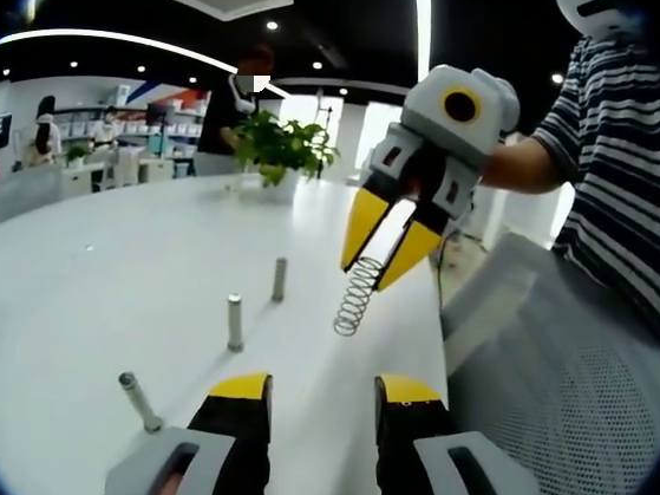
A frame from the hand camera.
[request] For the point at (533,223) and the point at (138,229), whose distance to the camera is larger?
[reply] point at (533,223)
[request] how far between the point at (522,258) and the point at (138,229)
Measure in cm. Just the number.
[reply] 69.3
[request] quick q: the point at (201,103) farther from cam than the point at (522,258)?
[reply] yes
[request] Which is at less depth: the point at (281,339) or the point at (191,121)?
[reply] point at (281,339)
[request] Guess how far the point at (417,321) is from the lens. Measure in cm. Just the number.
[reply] 31.3
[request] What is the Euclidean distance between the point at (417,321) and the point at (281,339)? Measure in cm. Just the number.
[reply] 18.4
